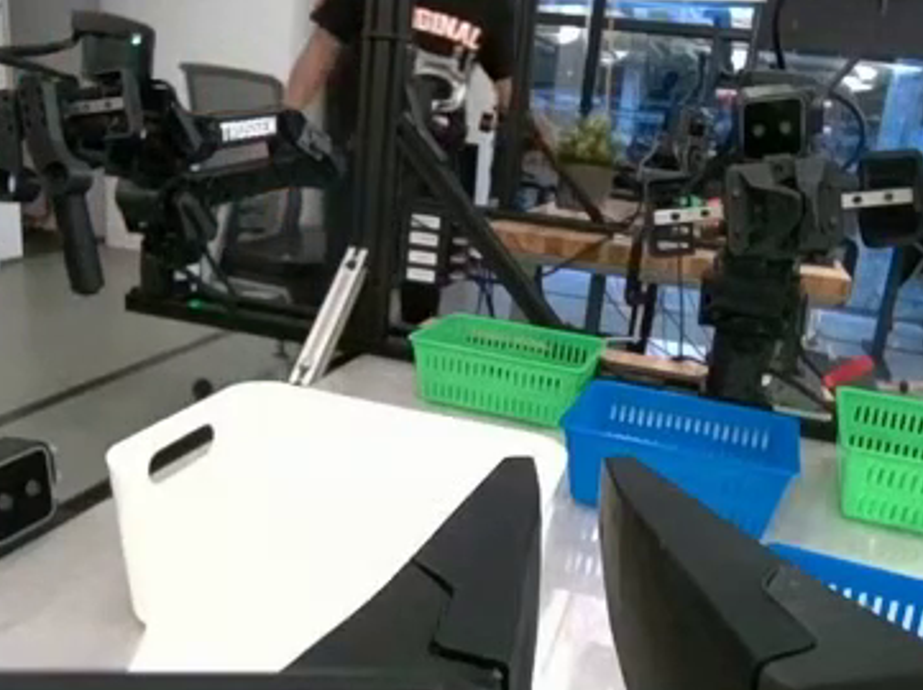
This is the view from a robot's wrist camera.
Input: Which way does the white basket at x=272, y=530 travel if it's shoved outward, away from the photo's middle, right or left?
A) right
B) left
Output: B
Input: Is the left half of the image free of the part of the white basket at x=272, y=530?
A) no
B) yes
Output: A
